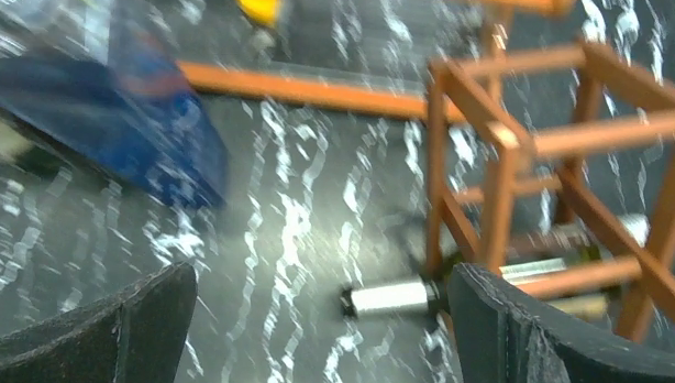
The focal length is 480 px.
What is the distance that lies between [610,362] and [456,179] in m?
0.420

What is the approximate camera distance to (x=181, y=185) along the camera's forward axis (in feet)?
1.260

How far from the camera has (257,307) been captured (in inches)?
17.34

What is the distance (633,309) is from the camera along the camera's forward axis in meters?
0.321

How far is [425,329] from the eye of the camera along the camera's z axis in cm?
44.5

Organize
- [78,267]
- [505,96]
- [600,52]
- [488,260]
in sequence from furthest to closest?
[505,96] > [78,267] > [600,52] > [488,260]

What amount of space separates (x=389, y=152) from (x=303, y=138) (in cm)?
8.7

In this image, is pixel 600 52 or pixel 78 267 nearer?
pixel 600 52

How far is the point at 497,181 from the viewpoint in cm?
25.0

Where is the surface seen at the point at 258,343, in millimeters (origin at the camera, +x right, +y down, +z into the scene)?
(-72, 140, 433)

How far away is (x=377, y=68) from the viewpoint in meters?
0.497

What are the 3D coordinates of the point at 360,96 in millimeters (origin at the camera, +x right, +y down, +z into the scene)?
(22, -91, 466)

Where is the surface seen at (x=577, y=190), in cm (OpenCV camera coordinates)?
(18.8, 0.0, 36.7)

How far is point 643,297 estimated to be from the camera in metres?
0.308

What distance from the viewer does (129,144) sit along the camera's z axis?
0.932 ft

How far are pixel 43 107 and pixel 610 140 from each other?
283mm

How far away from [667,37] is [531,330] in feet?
1.919

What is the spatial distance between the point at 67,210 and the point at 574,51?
45.0cm

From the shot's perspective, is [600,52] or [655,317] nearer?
[600,52]

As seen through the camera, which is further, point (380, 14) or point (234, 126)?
point (380, 14)

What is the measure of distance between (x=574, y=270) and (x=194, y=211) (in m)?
0.330

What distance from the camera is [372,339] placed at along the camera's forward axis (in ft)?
1.444

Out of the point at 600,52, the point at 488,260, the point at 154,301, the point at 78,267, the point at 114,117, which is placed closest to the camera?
the point at 154,301
